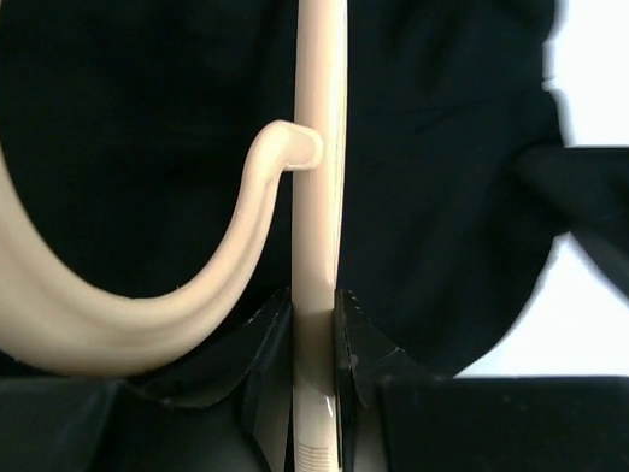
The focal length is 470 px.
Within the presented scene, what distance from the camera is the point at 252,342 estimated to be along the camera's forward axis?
97 mm

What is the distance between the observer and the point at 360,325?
10.6 cm

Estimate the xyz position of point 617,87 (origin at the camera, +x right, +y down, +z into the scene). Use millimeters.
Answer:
(240, -118, 360)

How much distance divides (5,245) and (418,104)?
0.208 m

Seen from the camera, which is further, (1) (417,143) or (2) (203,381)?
(1) (417,143)

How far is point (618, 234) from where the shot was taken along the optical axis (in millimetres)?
178

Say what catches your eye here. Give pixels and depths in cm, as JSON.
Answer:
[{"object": "trousers", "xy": [446, 133], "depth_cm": 25.6}]

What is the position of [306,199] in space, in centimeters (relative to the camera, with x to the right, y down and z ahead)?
(-0.2, -1.1, 14.3)

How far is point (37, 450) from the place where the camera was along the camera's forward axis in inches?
1.23

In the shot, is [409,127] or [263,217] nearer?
[263,217]

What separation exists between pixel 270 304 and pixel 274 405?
39mm

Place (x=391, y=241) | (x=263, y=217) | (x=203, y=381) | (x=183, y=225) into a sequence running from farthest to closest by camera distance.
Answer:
(x=391, y=241)
(x=183, y=225)
(x=263, y=217)
(x=203, y=381)

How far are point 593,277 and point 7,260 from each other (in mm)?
417

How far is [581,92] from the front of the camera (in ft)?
1.086

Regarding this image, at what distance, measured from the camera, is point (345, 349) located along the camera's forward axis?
0.093m

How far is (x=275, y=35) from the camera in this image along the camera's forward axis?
0.591ft

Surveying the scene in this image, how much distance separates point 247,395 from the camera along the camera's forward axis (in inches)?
2.78
